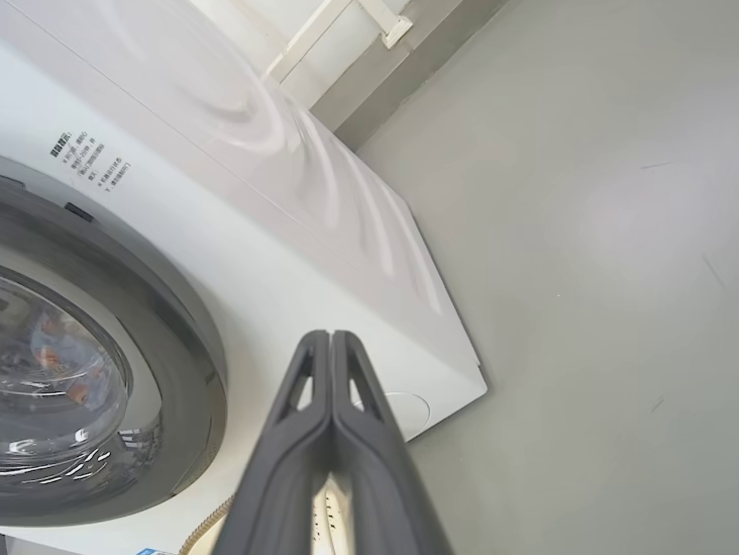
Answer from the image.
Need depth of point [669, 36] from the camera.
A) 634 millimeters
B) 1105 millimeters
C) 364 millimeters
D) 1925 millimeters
A) 634 millimeters
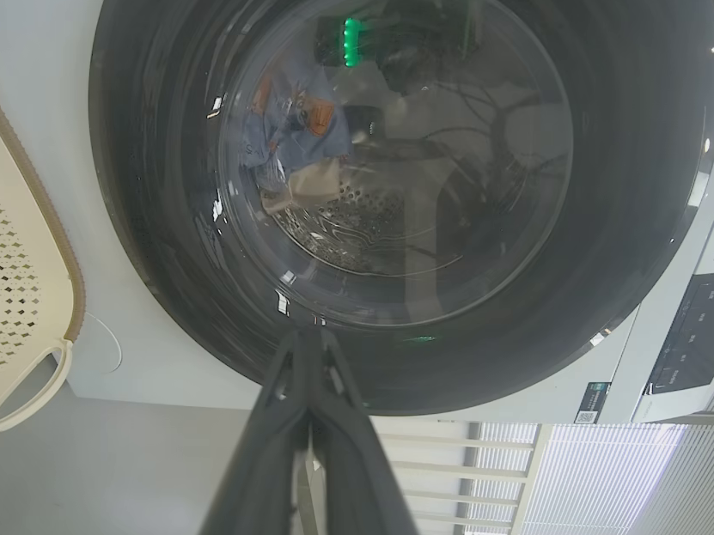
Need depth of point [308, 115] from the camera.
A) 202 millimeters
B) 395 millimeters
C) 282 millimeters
B) 395 millimeters
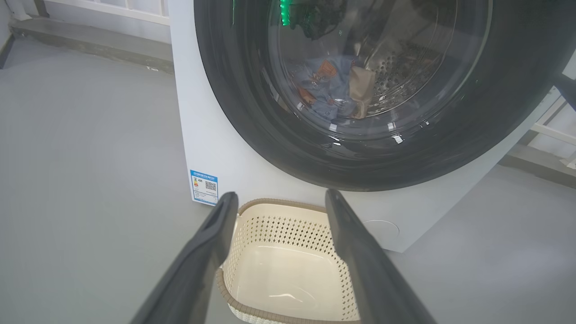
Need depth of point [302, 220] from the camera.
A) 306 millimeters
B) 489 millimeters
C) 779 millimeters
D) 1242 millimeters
B) 489 millimeters
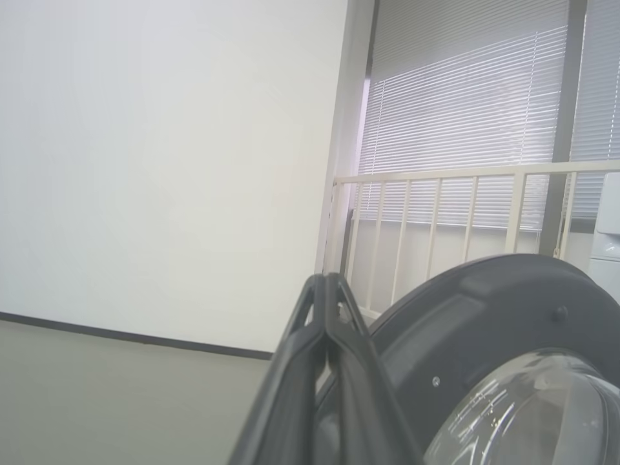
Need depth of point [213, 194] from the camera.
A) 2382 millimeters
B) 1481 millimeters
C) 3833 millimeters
B) 1481 millimeters
